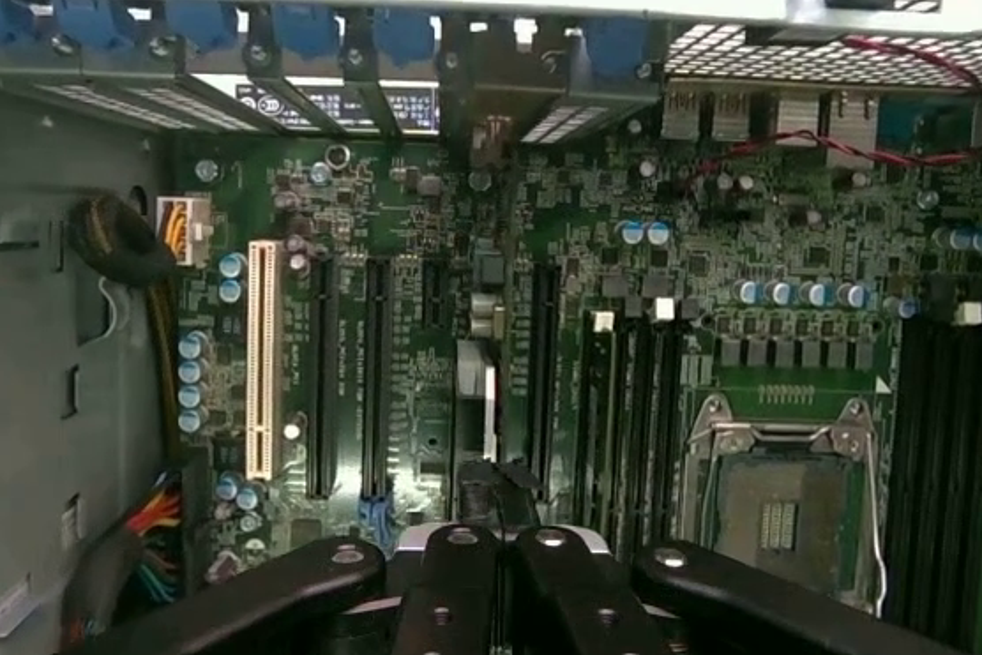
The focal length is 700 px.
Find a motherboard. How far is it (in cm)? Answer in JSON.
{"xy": [629, 320], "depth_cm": 24.6}
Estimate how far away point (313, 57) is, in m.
0.143
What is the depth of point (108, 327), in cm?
22.0
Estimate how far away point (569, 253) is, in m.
0.260
